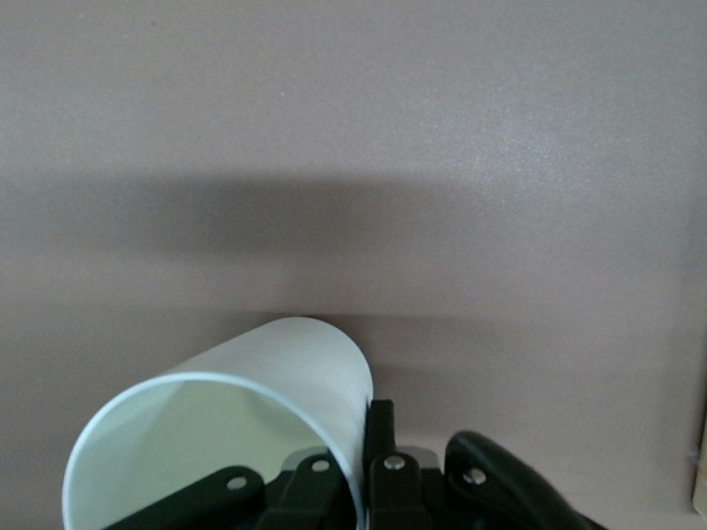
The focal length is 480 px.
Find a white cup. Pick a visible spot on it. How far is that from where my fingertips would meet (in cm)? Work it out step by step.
Where the fingertips would meet: pixel (365, 424), depth: about 16.4 cm
White cup: pixel (283, 390), depth: about 12.0 cm
Forward = object depth - fingertip depth = 12.0 - 16.4 = -4.4 cm
Right of the fingertips: about -1.8 cm
Down from the fingertips: about -2.5 cm
Total distance = sqrt(forward^2 + right^2 + down^2) = sqrt((-4.4)^2 + (-1.8)^2 + (-2.5)^2) = 5.4 cm
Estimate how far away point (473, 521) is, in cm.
10.3
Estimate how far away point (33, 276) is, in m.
0.186
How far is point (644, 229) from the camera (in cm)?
18.5
